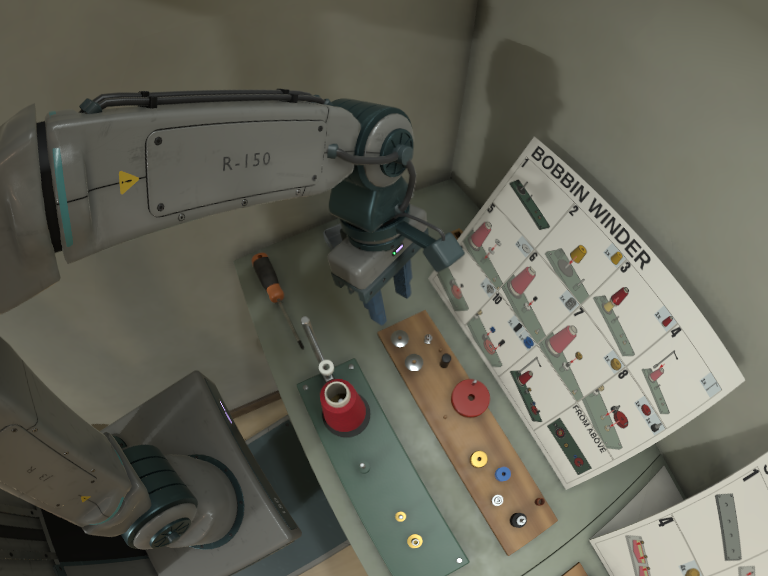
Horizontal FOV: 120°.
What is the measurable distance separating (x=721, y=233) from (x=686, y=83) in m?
0.17

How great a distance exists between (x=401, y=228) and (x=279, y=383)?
1.127ft

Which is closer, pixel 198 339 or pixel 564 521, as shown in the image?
pixel 564 521

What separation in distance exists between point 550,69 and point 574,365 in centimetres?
41.0

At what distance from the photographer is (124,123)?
124 millimetres

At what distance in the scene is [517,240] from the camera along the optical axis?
1.635 feet

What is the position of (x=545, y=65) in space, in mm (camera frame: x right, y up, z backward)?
(227, 313, -418)

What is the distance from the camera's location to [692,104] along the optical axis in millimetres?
256

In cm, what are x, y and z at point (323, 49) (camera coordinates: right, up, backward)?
(-8.4, 33.3, -43.5)

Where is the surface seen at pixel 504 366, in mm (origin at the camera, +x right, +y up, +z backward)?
(182, -119, -528)

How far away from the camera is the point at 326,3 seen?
1.241 feet

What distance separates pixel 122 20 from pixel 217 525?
664 mm

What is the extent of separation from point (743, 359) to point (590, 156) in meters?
0.34

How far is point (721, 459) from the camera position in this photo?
1.101 feet

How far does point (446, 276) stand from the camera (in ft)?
1.99

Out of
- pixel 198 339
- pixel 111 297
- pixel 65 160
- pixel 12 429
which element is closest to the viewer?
pixel 65 160

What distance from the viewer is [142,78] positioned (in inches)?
13.27

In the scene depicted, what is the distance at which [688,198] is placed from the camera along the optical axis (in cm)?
31.1

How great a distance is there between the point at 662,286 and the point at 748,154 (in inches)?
7.28

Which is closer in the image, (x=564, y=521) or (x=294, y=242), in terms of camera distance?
(x=564, y=521)

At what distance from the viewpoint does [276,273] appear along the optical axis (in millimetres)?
652

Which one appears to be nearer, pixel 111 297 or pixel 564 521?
pixel 564 521

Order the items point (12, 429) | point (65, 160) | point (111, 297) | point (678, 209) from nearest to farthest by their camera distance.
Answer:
point (65, 160), point (12, 429), point (678, 209), point (111, 297)
